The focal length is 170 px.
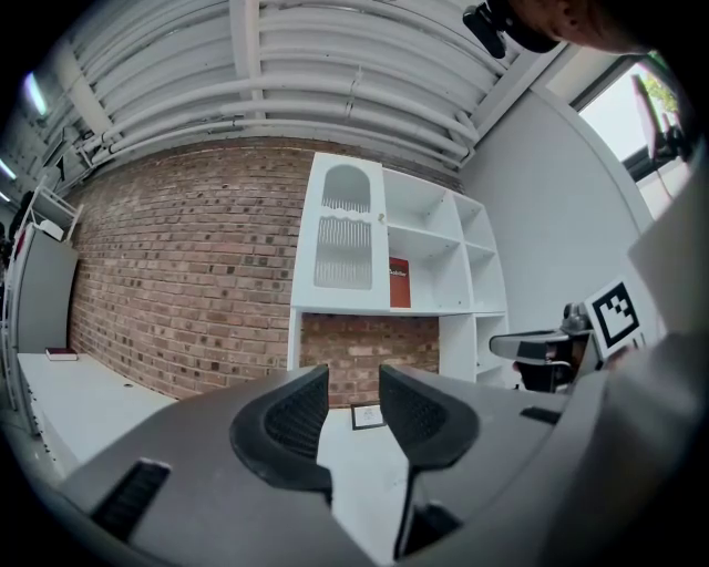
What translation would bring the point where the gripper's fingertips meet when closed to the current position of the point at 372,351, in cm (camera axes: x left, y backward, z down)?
(-8.7, -68.2, 29.1)

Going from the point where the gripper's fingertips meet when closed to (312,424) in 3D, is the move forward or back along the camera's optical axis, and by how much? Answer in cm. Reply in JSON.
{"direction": "back", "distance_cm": 2.5}

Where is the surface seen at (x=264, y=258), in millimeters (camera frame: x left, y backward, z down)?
(449, -779, -120)

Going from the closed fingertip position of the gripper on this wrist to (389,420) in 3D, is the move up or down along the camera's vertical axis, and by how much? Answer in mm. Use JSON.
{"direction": "down", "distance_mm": 41}

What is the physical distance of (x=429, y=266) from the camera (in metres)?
0.898

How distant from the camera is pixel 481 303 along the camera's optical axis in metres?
0.641

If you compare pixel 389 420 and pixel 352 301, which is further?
pixel 352 301

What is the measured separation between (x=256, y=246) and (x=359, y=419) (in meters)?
0.953

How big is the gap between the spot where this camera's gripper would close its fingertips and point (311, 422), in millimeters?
54

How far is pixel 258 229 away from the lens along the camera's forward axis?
80.5cm

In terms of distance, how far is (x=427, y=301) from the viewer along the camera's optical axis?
33.19 inches

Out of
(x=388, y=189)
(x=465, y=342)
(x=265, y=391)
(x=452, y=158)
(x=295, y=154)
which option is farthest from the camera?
(x=452, y=158)

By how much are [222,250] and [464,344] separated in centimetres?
126.2

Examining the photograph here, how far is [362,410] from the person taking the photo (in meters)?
0.628

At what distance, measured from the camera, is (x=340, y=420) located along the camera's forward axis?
60.5cm

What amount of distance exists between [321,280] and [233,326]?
21.44 inches

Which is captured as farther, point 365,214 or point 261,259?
point 261,259

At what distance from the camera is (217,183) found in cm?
80.7

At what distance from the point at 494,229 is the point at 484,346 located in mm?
922

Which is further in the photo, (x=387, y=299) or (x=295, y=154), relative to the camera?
(x=295, y=154)

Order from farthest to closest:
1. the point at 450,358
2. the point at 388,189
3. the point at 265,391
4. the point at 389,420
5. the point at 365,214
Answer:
1. the point at 388,189
2. the point at 450,358
3. the point at 365,214
4. the point at 389,420
5. the point at 265,391

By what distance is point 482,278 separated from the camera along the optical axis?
83.1cm

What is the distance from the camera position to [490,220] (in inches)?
43.46

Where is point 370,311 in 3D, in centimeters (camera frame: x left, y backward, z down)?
(-5.5, -53.5, 9.5)

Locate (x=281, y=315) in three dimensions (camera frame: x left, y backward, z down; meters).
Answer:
(0.334, -0.739, 0.153)

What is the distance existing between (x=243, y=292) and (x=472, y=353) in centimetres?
107.0

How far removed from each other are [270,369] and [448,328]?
0.869 metres
